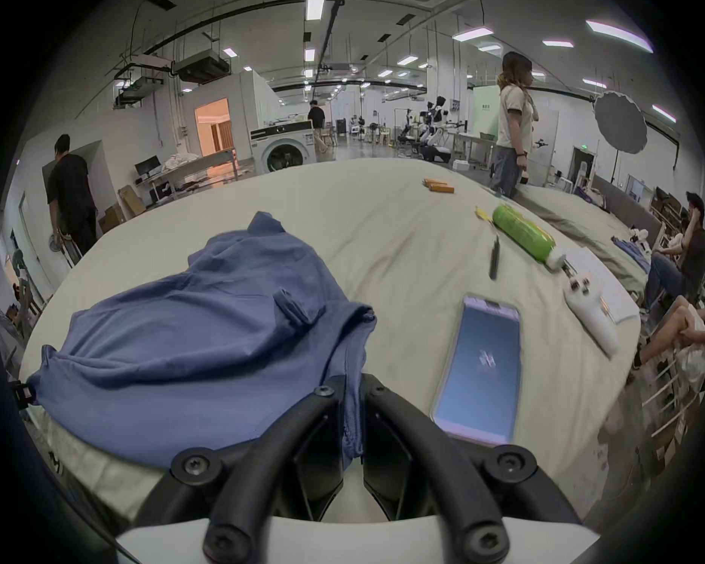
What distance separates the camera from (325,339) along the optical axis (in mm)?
142

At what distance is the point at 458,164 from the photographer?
349.4 cm

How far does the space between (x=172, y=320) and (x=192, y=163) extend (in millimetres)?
2216

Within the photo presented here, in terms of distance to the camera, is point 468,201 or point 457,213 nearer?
point 457,213

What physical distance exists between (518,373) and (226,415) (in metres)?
0.24

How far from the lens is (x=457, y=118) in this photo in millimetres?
4900

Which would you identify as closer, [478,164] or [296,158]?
[296,158]

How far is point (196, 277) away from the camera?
194mm

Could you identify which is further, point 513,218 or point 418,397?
point 513,218

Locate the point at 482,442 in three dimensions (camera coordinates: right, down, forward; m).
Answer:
(0.096, 0.118, 0.110)

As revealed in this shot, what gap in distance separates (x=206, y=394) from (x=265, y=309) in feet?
0.27

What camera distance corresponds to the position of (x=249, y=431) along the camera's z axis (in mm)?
100

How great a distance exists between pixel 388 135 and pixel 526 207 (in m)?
7.88

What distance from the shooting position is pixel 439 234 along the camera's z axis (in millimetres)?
346

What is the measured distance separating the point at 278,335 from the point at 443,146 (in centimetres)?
572.5

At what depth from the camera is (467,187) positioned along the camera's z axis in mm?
595

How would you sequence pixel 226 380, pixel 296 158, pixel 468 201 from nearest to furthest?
pixel 226 380 < pixel 468 201 < pixel 296 158

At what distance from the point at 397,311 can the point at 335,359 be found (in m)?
0.11

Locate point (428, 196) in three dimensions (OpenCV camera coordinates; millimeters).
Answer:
(197, -224, 508)

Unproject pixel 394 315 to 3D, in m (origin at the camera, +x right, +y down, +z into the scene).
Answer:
(0.045, 0.035, 0.221)

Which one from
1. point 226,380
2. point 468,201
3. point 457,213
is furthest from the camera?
point 468,201

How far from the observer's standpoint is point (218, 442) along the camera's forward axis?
0.305 ft

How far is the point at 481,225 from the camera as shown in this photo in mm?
378
